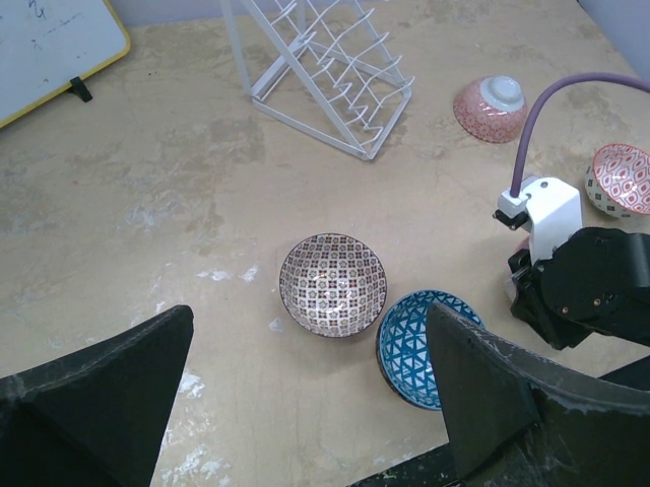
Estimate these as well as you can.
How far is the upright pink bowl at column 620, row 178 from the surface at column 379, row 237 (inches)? The actual distance between the upright pink bowl at column 620, row 178 and the surface at column 379, row 237 is close to 14.6 in.
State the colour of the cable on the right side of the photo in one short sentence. The cable is purple.
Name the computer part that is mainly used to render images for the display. The graphics card (GPU)
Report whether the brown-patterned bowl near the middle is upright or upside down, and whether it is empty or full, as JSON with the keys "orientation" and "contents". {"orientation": "upright", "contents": "empty"}
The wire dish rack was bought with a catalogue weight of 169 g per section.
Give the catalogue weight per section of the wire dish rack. 169 g
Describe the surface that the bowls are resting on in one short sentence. The bowls are on a flat beige surface with worn, pale patches.
